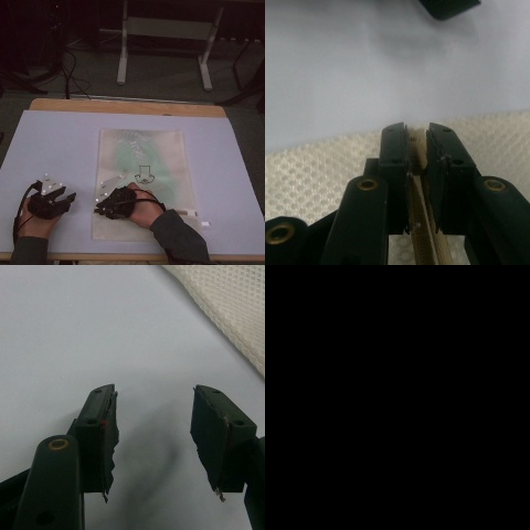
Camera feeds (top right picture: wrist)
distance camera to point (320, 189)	121 mm
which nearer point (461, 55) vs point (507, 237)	point (507, 237)
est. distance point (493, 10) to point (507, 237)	163 mm
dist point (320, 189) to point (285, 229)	68 mm
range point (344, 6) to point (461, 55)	83 mm
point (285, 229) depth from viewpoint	54 mm
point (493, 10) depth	170 mm
